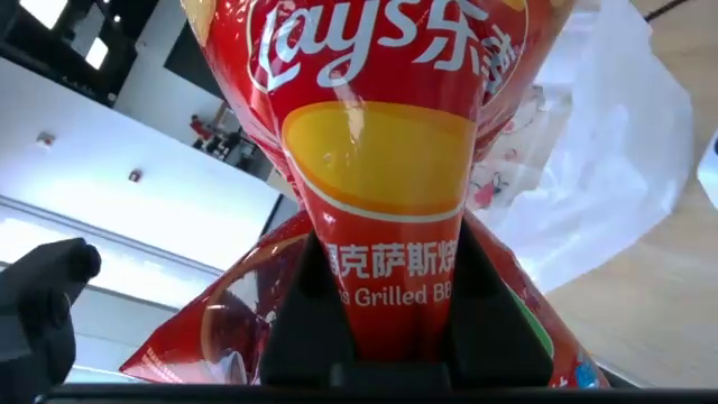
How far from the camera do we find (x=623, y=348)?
27.4 centimetres

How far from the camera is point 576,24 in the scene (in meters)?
0.36

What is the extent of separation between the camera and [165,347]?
107 mm

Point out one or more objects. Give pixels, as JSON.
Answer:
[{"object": "chip bag", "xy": [381, 168]}]

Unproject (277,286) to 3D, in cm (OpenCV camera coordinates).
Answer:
(-2.4, 2.5, 11.0)

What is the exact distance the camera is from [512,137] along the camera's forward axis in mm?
454

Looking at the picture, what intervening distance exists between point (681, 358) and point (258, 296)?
0.955 feet

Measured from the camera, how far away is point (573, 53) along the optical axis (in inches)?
14.95

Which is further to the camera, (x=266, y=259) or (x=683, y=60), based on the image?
(x=683, y=60)

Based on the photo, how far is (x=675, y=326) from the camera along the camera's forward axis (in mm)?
253

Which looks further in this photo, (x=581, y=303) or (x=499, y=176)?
(x=499, y=176)

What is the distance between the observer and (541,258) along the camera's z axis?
0.944 feet

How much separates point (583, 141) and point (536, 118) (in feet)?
0.66

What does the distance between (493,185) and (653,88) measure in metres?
0.20

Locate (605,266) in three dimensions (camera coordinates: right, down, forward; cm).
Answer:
(20.5, 5.4, 30.5)

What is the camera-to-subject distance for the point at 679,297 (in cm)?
25.8

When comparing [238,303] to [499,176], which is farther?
[499,176]

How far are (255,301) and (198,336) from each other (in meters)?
0.02
